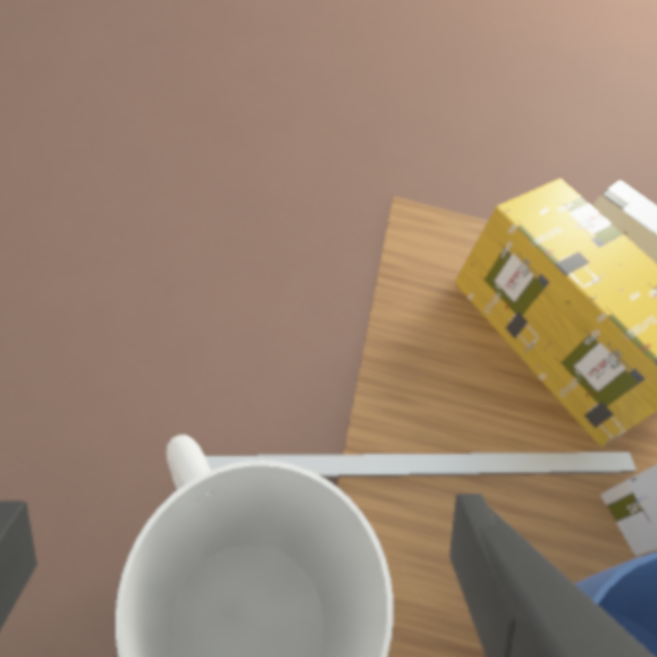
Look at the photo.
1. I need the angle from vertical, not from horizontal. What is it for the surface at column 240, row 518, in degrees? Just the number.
4
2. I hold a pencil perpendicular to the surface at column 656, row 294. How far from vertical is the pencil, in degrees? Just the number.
0
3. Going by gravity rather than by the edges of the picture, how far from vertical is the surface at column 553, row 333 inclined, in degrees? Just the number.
0
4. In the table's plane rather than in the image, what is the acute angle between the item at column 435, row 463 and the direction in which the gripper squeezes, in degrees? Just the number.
2
